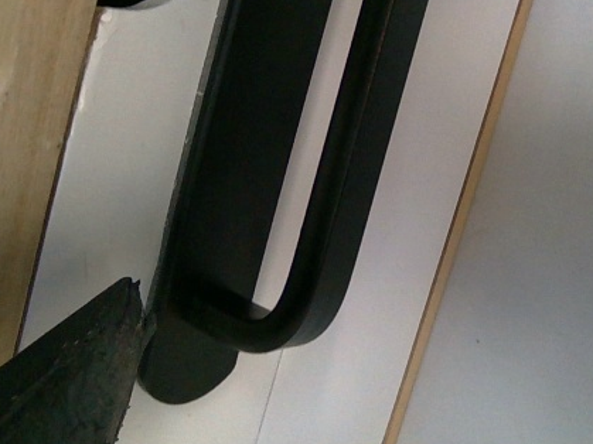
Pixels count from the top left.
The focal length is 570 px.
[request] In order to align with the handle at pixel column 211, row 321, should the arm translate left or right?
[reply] left
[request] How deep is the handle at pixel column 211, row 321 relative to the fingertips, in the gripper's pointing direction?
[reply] about 0.5 in
